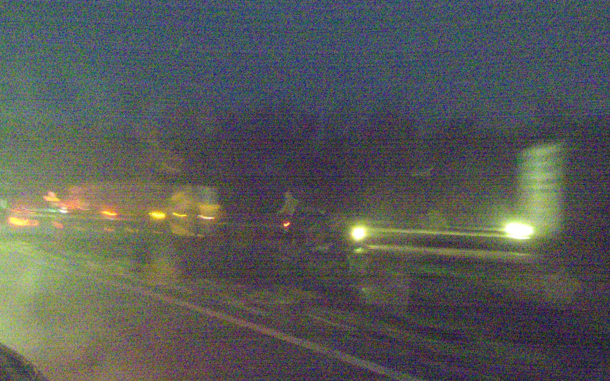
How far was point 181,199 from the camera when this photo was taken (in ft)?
123

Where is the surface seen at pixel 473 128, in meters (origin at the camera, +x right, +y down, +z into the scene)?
(28.89, -10.38, 60.65)

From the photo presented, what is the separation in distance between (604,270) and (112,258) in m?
12.7

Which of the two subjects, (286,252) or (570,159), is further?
(286,252)

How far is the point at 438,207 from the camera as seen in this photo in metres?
44.5

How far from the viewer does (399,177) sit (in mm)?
50232

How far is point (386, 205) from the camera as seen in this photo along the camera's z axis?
45017 mm

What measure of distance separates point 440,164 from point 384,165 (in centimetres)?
975

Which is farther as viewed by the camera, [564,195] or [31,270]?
[564,195]

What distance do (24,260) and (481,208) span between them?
47.6 metres

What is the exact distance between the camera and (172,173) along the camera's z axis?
64340 mm

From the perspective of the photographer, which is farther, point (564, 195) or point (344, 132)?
point (344, 132)

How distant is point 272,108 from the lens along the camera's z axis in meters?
2.32

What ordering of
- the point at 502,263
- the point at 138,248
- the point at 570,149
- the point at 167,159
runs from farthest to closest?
the point at 167,159
the point at 138,248
the point at 502,263
the point at 570,149

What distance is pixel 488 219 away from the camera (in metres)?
45.4

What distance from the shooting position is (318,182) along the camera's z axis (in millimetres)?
68021

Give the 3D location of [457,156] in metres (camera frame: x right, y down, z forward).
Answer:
(29.35, -6.47, 68.20)

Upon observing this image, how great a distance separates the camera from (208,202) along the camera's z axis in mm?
36963

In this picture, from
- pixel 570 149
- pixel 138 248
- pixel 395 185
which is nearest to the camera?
pixel 570 149

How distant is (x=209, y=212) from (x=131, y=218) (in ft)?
23.7

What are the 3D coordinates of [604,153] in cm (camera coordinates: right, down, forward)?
(538, -65, 630)

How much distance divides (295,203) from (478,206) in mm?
24081

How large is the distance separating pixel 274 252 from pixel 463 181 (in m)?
43.3
